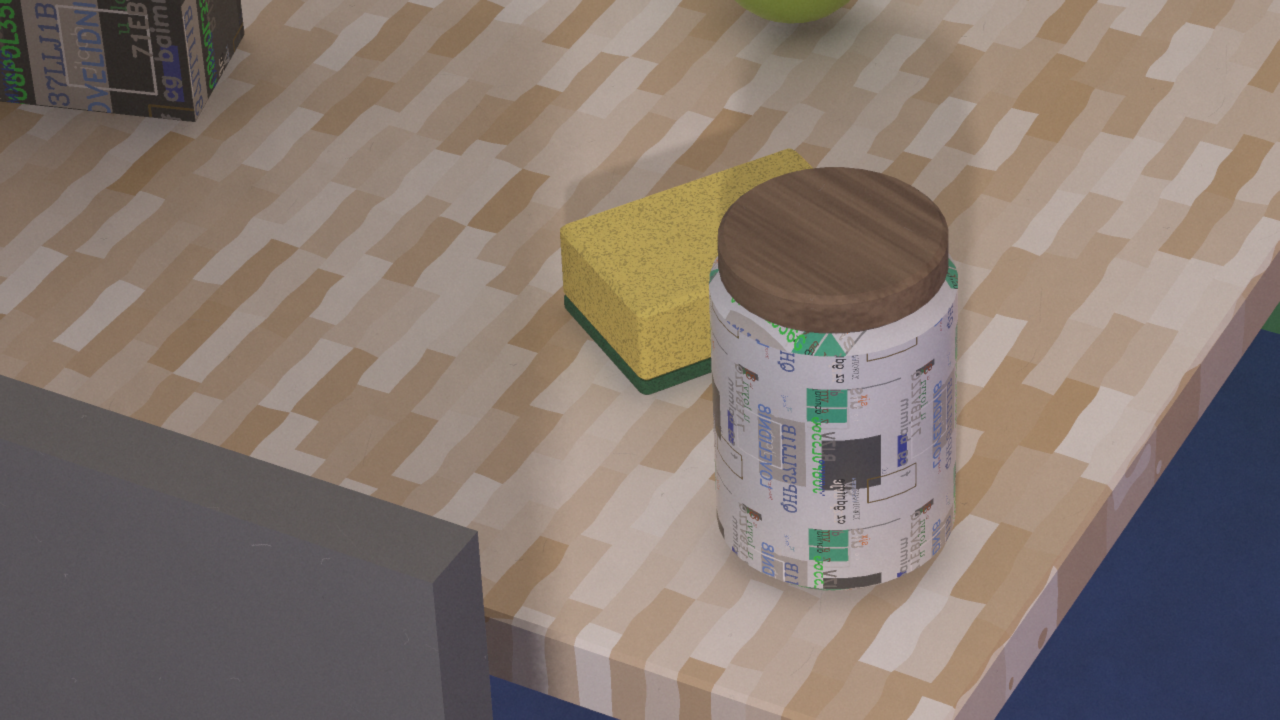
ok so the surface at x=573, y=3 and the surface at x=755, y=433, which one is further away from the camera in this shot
The surface at x=573, y=3
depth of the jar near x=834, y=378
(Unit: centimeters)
129 cm
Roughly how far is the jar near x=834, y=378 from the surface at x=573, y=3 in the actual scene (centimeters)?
39 cm
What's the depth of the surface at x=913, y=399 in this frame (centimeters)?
130 cm
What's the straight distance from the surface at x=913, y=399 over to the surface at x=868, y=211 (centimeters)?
6 cm
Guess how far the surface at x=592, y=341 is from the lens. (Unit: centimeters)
146 cm
